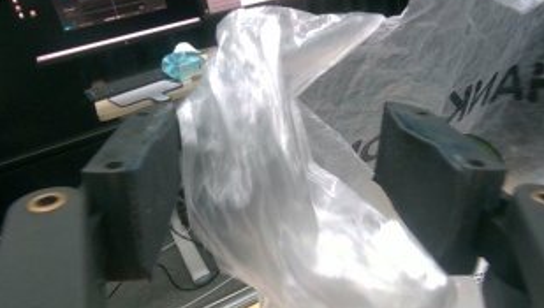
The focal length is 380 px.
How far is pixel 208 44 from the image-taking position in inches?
60.17

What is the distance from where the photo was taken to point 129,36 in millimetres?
1365

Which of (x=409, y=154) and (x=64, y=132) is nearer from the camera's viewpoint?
(x=409, y=154)

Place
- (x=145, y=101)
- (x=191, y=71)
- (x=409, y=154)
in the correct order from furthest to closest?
(x=191, y=71)
(x=145, y=101)
(x=409, y=154)

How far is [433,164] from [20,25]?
1.46 m

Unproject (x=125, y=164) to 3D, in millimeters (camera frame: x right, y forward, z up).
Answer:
(-30, 78, -2)

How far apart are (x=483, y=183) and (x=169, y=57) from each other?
1279mm

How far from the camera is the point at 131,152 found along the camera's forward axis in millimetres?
83

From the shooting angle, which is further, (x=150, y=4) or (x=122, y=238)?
(x=150, y=4)

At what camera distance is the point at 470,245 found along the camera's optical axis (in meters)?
0.09

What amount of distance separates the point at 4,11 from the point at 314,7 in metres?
1.22

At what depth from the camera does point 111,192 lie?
0.252 feet

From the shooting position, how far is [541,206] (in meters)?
0.07

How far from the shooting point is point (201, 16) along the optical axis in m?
1.47

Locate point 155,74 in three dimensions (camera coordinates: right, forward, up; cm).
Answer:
(-40.3, 131.1, 27.4)

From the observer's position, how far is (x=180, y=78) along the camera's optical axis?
1233 millimetres

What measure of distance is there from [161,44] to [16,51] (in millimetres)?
573
